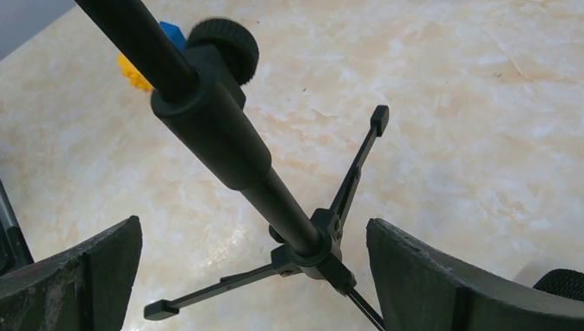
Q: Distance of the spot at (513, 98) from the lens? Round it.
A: 34 cm.
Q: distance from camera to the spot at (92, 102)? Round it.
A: 44 cm.
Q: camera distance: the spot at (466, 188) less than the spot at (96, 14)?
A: Nope.
